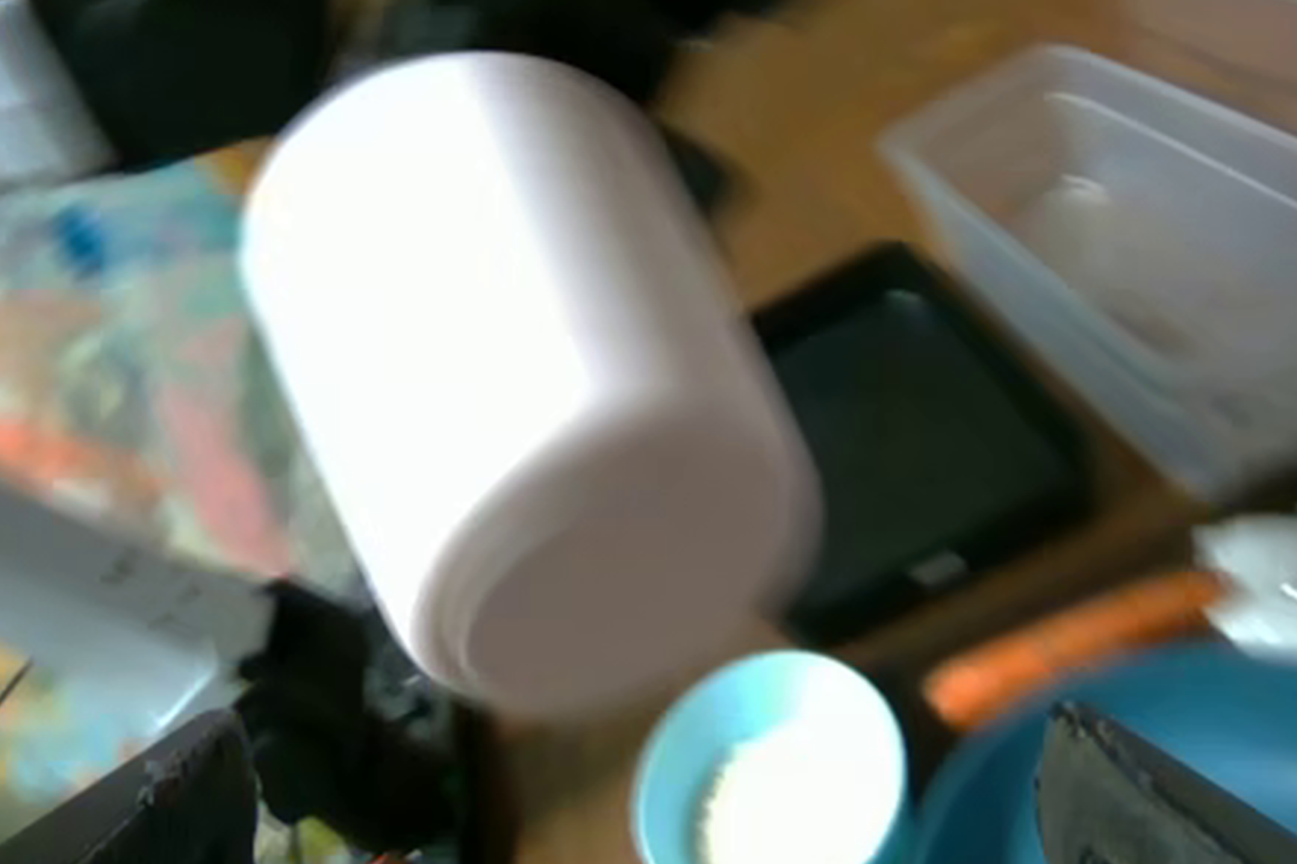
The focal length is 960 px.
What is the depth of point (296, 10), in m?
0.247
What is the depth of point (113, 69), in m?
0.247
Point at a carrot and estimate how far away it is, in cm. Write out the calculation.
Pixel: (1148, 614)
Edges: (932, 705), (1216, 581)
Size in pixels = √((1216 − 932)² + (705 − 581)²) = 310 px
Actual size ≈ 13.1 cm
Depth = focal length × actual size ÷ size in pixels = 960 × 13.1 ÷ 310 = 40.6 cm
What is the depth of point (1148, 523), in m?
0.451
